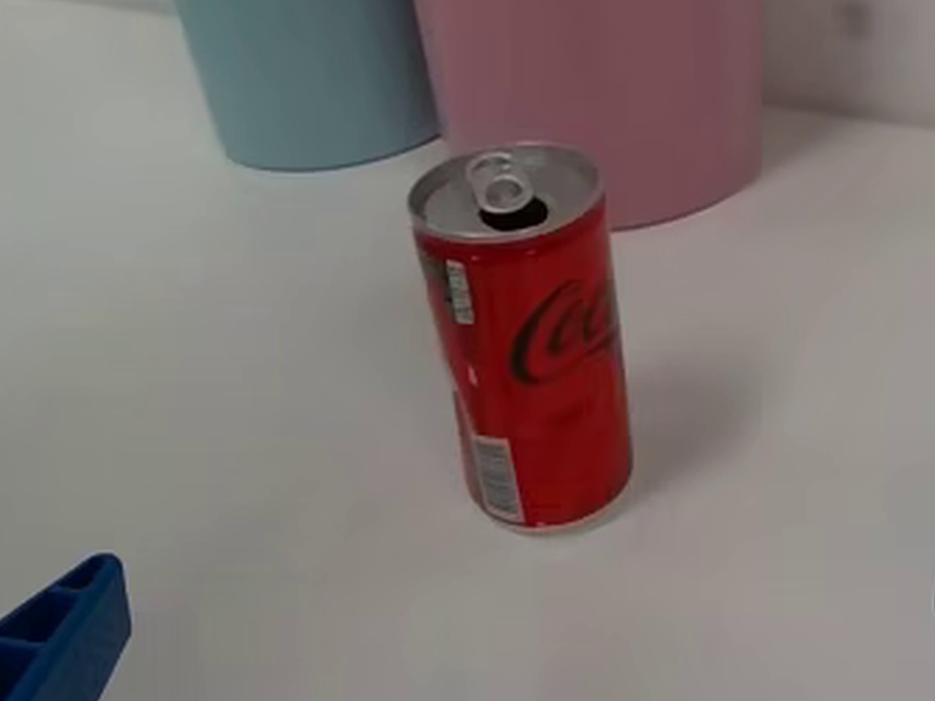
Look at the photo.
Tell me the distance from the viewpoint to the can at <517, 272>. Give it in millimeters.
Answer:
approximately 278 millimeters
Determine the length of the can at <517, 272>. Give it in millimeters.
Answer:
approximately 111 millimeters
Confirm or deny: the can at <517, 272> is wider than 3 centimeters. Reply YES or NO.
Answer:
YES
